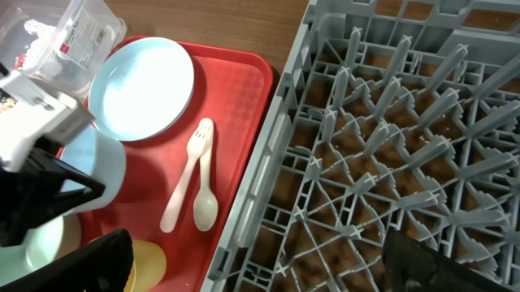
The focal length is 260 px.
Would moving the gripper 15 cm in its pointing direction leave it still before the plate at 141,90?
Yes.
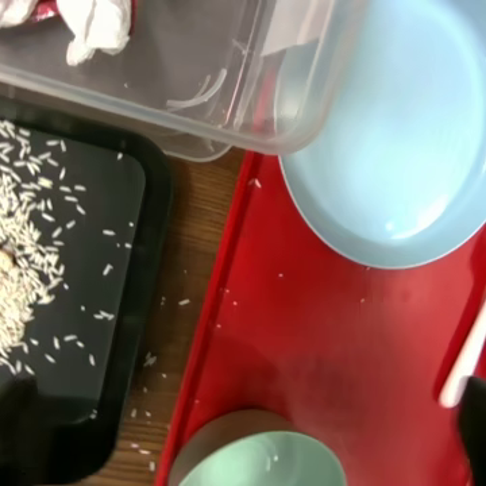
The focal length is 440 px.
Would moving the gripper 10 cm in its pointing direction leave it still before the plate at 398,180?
Yes.
